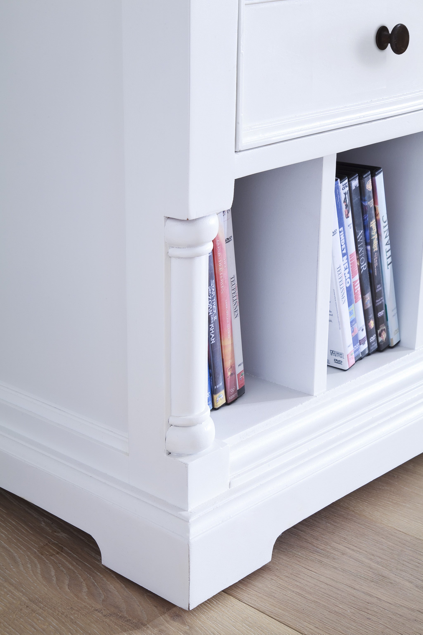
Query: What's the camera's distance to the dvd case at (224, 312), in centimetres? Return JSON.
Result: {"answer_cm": 106.7}
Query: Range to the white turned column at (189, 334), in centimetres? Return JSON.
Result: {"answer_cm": 94.5}
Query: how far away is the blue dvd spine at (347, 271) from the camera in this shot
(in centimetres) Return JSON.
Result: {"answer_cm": 117.7}
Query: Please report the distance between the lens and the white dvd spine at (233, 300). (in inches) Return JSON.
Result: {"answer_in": 43.2}
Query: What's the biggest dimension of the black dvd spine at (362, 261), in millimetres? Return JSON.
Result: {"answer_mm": 192}
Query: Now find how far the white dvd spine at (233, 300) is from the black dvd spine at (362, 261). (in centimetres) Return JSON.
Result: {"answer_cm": 17.9}
